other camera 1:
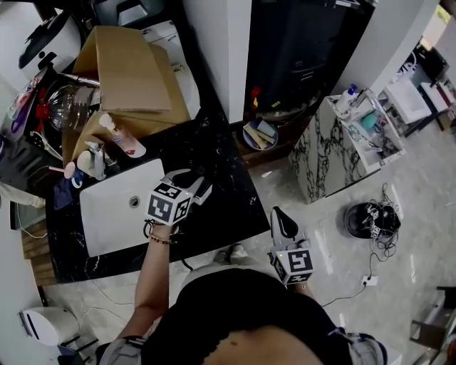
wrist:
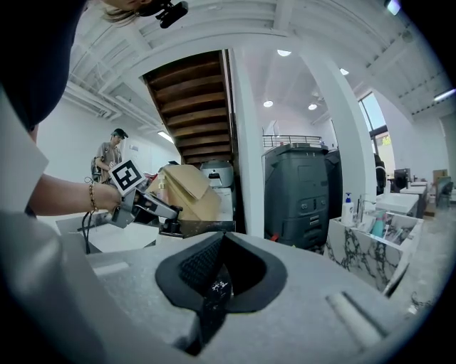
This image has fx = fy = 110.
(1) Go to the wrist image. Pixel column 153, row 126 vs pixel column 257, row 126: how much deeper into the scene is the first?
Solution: 158 centimeters.
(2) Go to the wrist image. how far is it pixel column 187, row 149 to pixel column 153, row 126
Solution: 122 centimeters.
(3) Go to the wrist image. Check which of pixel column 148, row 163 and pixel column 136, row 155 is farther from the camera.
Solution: Pixel column 148, row 163.
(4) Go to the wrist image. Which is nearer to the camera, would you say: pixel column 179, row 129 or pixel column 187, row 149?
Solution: Pixel column 179, row 129.
